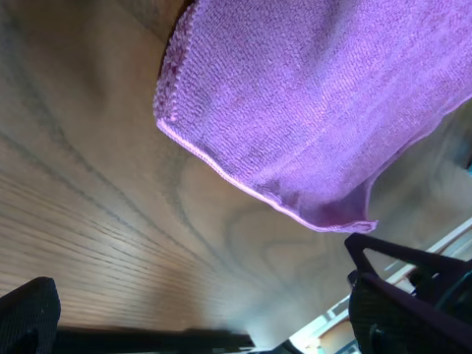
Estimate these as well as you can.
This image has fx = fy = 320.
- gap fingertips the purple cloth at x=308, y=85: 5.3 inches
